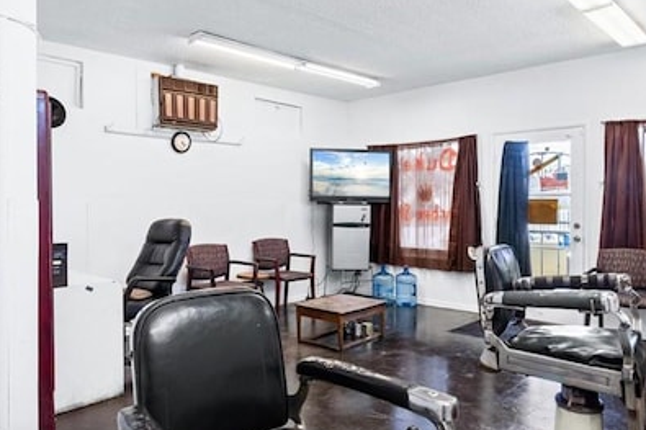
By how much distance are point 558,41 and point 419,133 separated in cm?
210

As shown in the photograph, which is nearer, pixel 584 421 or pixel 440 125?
pixel 584 421

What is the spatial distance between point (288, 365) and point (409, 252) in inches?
116

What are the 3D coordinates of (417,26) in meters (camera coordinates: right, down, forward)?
(0.77, -1.55, 4.02)

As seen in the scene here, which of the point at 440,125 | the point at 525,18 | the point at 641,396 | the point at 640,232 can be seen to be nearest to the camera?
the point at 641,396

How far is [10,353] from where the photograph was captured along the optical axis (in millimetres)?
2170

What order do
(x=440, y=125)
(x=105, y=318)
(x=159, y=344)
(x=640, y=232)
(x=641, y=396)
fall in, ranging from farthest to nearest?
1. (x=440, y=125)
2. (x=640, y=232)
3. (x=105, y=318)
4. (x=641, y=396)
5. (x=159, y=344)

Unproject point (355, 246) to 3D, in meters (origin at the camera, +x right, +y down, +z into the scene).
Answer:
(0.41, 0.39, 6.36)

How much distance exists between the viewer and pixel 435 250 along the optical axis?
6.13 meters

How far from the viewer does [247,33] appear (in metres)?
4.13

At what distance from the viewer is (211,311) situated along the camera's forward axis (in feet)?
5.03

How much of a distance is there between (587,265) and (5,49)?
508cm

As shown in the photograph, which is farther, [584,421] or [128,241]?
[128,241]

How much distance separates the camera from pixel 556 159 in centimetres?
524

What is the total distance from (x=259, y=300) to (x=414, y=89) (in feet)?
17.1

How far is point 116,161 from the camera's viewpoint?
478 centimetres

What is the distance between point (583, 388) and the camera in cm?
219

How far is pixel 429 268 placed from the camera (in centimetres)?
620

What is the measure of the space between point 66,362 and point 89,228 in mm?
1890

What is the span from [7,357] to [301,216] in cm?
453

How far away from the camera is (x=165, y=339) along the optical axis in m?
1.40

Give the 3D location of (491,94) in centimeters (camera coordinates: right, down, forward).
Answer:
(191, -139, 564)

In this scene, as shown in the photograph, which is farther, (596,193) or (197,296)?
(596,193)
